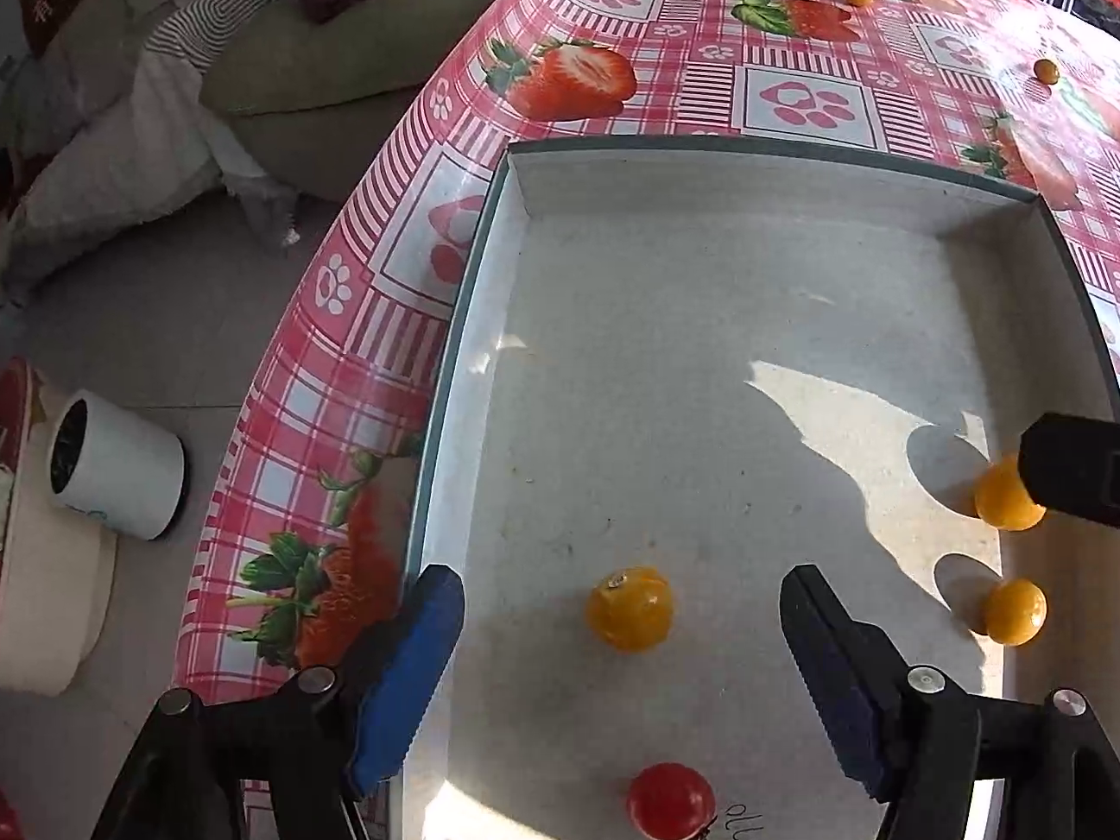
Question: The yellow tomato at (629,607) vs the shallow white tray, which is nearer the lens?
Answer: Comparing how far the yellow tomato at (629,607) and the shallow white tray are from the camera, the nearer is the yellow tomato.

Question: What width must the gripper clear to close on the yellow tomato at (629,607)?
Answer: To fit around the yellow tomato at (629,607), the fingers should spread 2.2 cm.

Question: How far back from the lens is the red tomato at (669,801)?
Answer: The distance between the lens and the red tomato at (669,801) is 10.4 cm.

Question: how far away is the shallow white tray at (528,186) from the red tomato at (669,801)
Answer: Between the red tomato at (669,801) and the shallow white tray, the distance is 19.7 cm.

